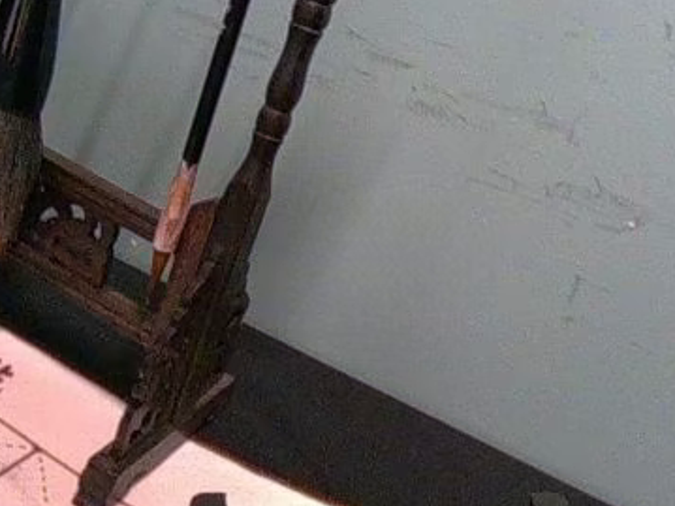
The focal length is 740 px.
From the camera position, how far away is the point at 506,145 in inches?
15.08

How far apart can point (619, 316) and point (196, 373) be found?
22.4 cm

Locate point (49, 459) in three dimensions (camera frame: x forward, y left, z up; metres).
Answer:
(0.303, 0.119, -0.086)

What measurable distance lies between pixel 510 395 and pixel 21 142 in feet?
0.94

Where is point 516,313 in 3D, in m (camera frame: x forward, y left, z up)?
(0.405, -0.098, -0.033)

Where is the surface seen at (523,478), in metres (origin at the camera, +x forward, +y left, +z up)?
(0.409, -0.104, -0.127)

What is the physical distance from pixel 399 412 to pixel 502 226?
0.402ft

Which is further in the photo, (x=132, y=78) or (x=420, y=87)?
(x=132, y=78)

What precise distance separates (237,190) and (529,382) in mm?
221

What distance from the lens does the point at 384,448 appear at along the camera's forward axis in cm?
39.0

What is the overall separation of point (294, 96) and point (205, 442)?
0.17 metres

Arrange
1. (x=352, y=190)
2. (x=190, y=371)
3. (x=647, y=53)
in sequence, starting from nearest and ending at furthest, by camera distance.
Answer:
1. (x=190, y=371)
2. (x=647, y=53)
3. (x=352, y=190)

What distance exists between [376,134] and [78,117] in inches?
7.31

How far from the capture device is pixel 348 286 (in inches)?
16.87

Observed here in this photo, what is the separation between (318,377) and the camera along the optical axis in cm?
42.8

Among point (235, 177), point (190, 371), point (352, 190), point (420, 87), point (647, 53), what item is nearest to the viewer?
point (235, 177)

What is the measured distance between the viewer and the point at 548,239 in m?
0.39

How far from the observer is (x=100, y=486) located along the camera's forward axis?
28.4 cm

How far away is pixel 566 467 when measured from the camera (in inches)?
16.55

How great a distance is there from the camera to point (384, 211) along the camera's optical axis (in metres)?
0.41

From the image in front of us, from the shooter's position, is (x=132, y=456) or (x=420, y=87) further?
(x=420, y=87)

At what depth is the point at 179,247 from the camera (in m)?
0.29

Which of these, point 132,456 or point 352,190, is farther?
point 352,190
